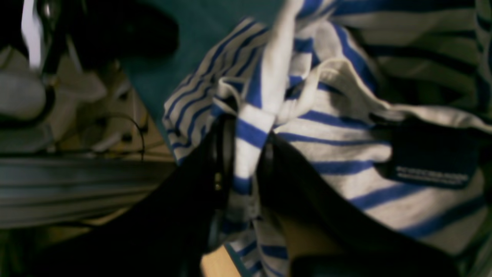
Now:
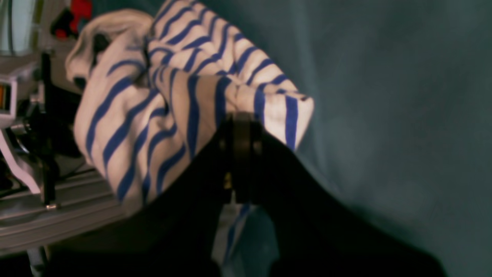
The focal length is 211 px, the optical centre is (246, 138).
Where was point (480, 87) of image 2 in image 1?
out of view
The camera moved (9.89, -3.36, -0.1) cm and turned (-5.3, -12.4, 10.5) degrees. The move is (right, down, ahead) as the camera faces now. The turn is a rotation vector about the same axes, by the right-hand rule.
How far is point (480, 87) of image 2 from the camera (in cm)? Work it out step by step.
Match in image 1: out of view, so can't triangulate
Depth ≈ 8.7 cm
